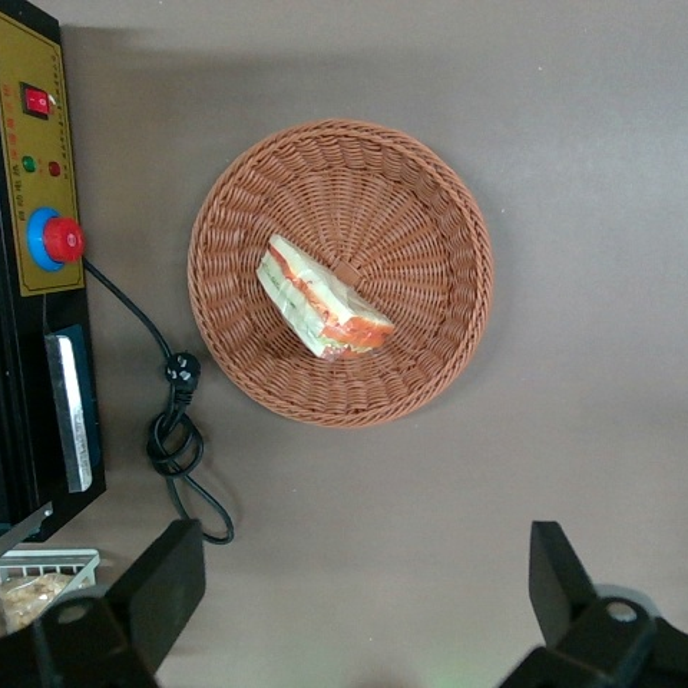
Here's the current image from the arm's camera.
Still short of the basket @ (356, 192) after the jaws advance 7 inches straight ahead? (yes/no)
Yes
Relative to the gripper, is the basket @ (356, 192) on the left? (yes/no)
Yes
